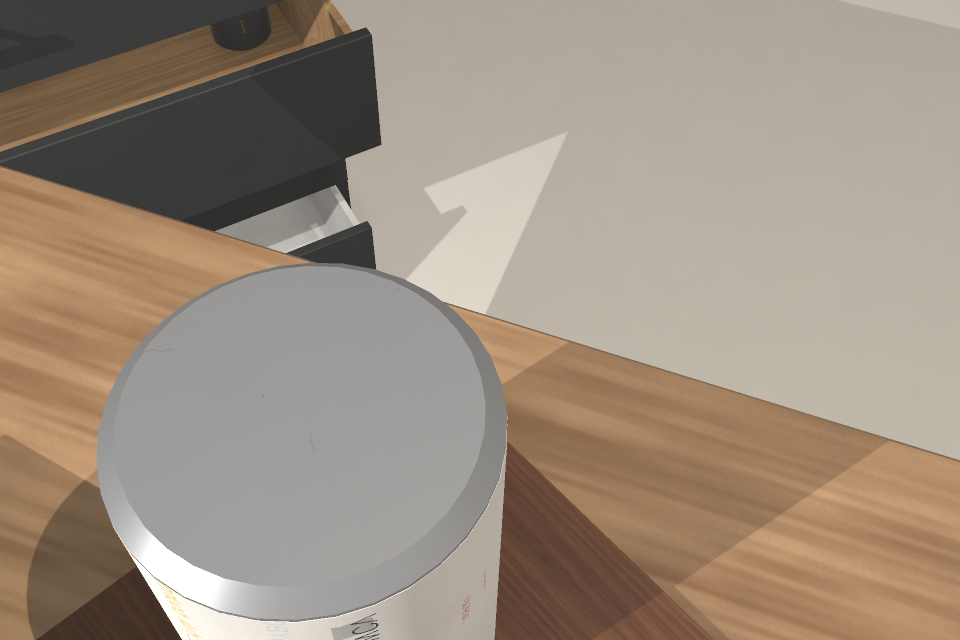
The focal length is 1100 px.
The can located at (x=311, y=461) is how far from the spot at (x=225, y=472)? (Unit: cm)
1.5cm
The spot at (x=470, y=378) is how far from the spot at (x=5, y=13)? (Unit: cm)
78.0cm
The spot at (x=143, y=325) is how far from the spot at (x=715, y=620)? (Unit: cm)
19.2cm
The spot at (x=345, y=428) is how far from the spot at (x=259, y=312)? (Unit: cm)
3.1cm
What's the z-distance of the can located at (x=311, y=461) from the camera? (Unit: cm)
19.1cm
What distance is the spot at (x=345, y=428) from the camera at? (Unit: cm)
19.5cm
